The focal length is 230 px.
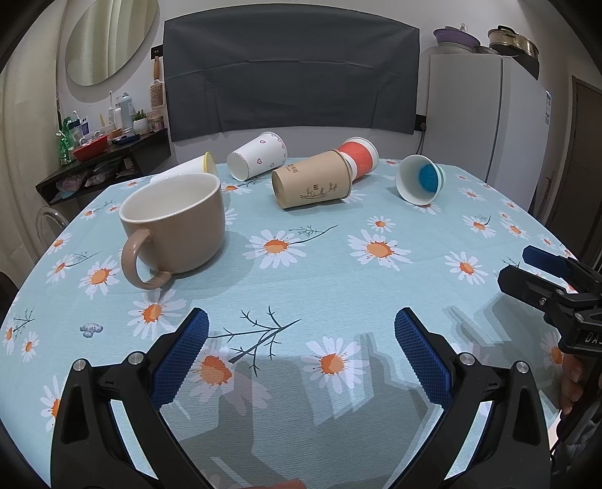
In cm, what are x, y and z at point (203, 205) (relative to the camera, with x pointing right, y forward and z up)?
(-7.3, 16.3, 3.0)

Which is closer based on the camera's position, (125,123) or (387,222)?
(387,222)

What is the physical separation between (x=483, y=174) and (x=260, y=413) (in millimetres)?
1017

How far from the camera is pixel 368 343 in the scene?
143mm

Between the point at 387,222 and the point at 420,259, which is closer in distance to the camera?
the point at 420,259

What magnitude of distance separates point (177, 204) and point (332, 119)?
0.901m

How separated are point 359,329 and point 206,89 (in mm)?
1018

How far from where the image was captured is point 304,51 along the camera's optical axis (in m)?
0.710

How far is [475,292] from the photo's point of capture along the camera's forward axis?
0.570 feet

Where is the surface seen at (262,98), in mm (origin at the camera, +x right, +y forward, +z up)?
(-156, 814, 608)

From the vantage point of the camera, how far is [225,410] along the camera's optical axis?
0.338 ft

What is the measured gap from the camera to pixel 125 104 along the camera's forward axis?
652 millimetres

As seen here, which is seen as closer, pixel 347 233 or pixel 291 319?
pixel 291 319

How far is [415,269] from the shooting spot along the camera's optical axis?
20.3 cm

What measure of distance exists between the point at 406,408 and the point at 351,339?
62 mm

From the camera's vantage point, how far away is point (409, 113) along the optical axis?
36.41 inches

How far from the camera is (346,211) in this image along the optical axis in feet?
0.959

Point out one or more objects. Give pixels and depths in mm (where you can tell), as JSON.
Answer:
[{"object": "red bowl", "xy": [94, 149]}, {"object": "round table", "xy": [339, 271], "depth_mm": 202}, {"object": "white fridge", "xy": [500, 124]}, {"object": "tan ceramic mug", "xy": [177, 230], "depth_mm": 153}]
